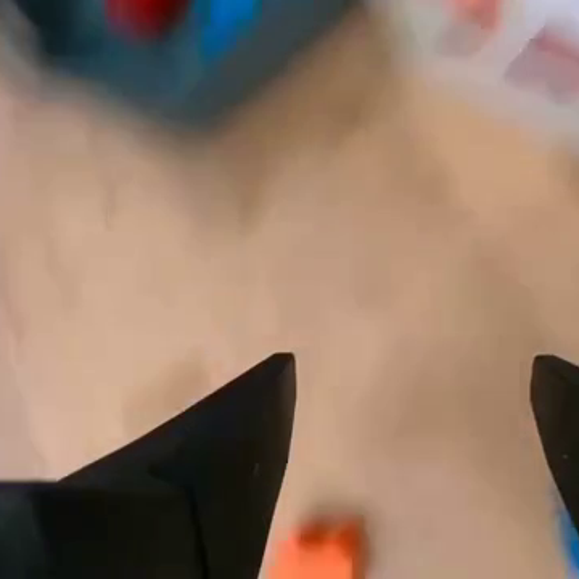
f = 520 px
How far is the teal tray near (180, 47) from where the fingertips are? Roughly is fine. about 0.24 m
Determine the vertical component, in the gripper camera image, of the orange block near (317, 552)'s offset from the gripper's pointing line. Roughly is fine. 0.10 m down
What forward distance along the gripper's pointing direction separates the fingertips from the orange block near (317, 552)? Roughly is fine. about 0.05 m
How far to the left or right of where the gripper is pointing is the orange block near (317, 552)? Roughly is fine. 0.03 m to the left
